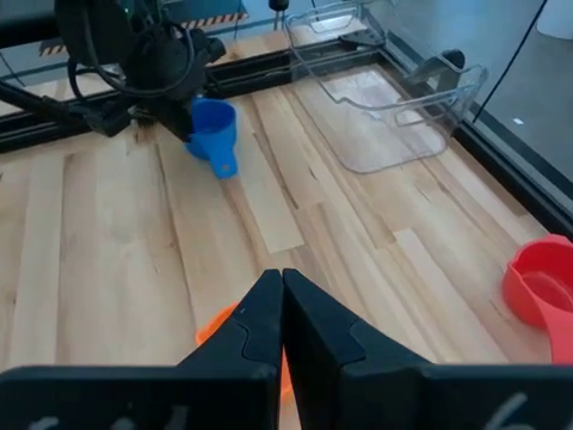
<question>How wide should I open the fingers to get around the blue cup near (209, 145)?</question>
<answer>approximately 2.3 inches</answer>
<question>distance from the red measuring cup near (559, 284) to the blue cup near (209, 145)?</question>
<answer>approximately 15.6 inches</answer>
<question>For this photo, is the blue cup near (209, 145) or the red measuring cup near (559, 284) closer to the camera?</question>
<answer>the red measuring cup</answer>
